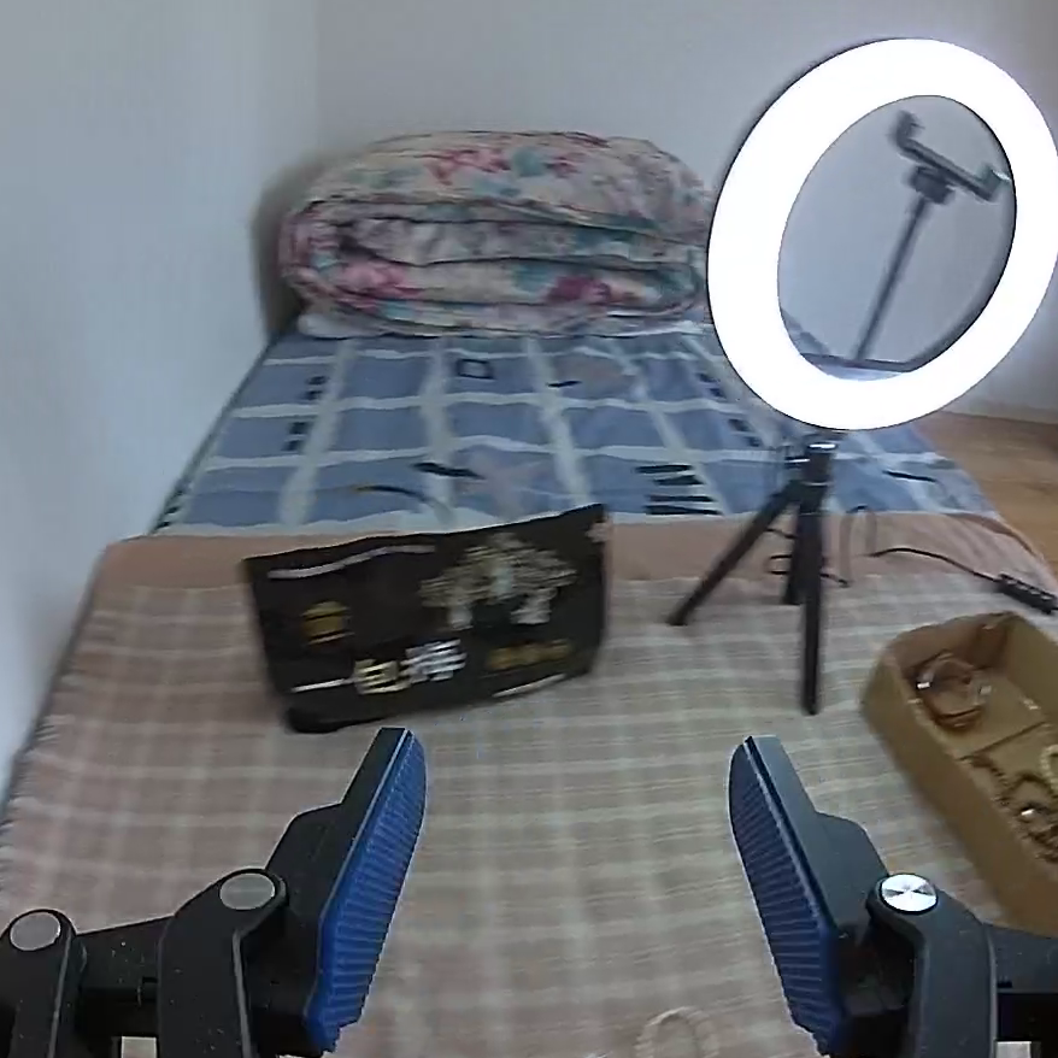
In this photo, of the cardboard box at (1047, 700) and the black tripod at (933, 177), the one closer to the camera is the black tripod.
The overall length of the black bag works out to 23 centimetres.
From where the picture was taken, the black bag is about 46 centimetres away.
